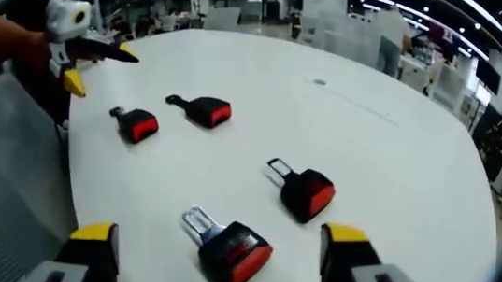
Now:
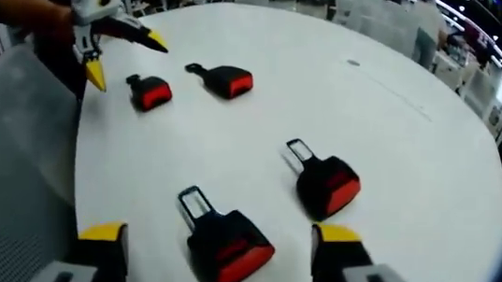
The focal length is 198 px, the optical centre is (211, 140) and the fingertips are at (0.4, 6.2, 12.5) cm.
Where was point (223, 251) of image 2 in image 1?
[232, 254]
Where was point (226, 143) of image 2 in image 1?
[214, 167]
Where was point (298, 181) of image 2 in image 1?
[281, 193]
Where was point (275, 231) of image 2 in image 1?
[268, 235]
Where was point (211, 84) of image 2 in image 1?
[193, 115]
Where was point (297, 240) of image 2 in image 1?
[289, 240]
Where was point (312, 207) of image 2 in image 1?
[297, 212]
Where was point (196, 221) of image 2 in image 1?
[202, 235]
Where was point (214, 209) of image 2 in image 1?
[215, 224]
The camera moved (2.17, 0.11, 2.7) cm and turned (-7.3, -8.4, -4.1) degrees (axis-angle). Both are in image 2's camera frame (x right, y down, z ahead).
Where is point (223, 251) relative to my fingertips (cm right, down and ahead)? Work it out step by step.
In image 1: (232, 254)
Lens distortion: noticeable, but triangulation still works here
Without the rotation = (232, 254) rotated by (7.3, 8.4, 4.1) degrees = (253, 227)
Disparity in x = 253 − 223 = 30 px
Pixels from centre = 253 − 211 = 42 px
Depth = (focal length × move right − pixels from centre × move ahead) ÷ disparity = (198 × 2.17 − 42 × 2.7) ÷ 30 = (429.66 − 113.4) ÷ 30 = 316.26 ÷ 30 = 10.5 cm
Right of the camera ≈ 0.7 cm
Down from the camera ≈ 6.7 cm
Offset = (right, down, depth) − fingertips = (0.7, 6.7, 10.5) − (0.4, 6.2, 12.5) = (0.3, 0.5, -2.0) cm
Between the fingers? yes
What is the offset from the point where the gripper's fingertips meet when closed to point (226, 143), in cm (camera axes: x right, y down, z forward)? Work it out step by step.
In image 1: (214, 167)
Lens distortion: small
Without the rotation = (214, 167) rotated by (7.3, 8.4, 4.1) degrees = (242, 143)
Disparity in x = 242 − 226 = 16 px
Pixels from centre = 242 − 211 = 31 px
Depth = (focal length × move right − pixels from centre × move ahead) ÷ disparity = (198 × 2.17 − 31 × 2.7) ÷ 16 = (429.66 − 83.7) ÷ 16 = 345.96 ÷ 16 = 21.6 cm
Right of the camera = (x − centre x) × depth ÷ focal length = (226 − 211) × 21.6 ÷ 198 = 1.6 cm
Down from the camera = (y − centre y) × depth ÷ focal length = (143 − 140) × 21.6 ÷ 198 = 0.3 cm
Offset = (right, down, depth) − fingertips = (1.6, 0.3, 21.6) − (0.4, 6.2, 12.5) = (1.2, -5.9, 9.1) cm
Between the fingers? no
